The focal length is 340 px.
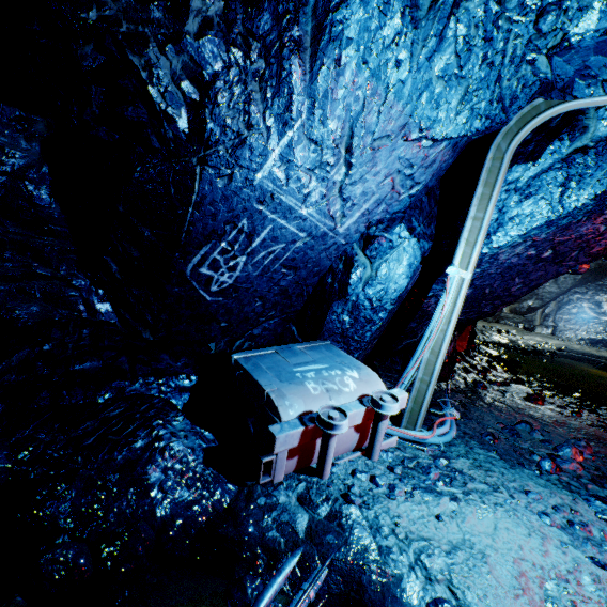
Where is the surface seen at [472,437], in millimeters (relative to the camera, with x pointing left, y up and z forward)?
(-2067, -1636, 4284)

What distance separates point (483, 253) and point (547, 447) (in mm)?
2623

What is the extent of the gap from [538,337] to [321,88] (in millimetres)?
16360

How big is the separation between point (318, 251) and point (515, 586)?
3108mm

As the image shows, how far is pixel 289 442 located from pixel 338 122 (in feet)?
8.66

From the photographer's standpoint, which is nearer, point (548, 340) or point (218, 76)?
point (218, 76)

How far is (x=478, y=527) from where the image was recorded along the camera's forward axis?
109 inches

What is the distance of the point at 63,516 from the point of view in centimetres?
216

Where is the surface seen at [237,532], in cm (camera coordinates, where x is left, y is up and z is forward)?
(45, -156, 236)

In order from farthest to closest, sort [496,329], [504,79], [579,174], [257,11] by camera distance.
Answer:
[496,329], [579,174], [504,79], [257,11]

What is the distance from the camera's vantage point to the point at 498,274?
14.3 ft

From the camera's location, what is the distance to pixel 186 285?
11.3ft

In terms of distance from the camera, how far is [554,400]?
6.79 metres

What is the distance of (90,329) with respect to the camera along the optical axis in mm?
3459

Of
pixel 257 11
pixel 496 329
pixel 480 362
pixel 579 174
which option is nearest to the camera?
pixel 257 11

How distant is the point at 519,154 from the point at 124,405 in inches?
177

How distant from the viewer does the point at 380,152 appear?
3202mm

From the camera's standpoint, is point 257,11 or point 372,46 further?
point 372,46

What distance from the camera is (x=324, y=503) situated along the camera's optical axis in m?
2.73

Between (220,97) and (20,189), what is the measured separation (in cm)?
198

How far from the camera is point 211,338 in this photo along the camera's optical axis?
4179 mm

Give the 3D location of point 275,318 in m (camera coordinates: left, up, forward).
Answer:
(0.37, -0.20, 4.48)

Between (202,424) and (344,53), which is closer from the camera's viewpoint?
(344,53)
